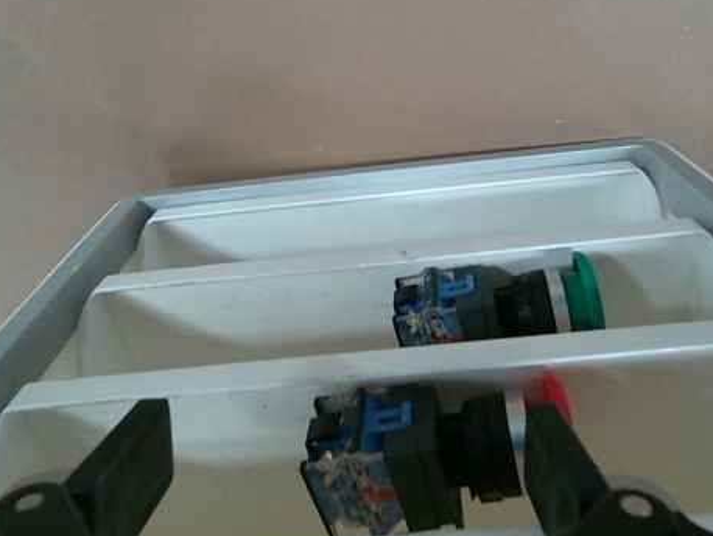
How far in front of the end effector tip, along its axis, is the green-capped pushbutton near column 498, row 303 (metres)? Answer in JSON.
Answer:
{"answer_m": 0.066}
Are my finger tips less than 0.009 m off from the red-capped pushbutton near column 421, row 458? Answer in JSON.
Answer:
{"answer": false}
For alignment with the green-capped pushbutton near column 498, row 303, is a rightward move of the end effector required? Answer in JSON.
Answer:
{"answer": true}
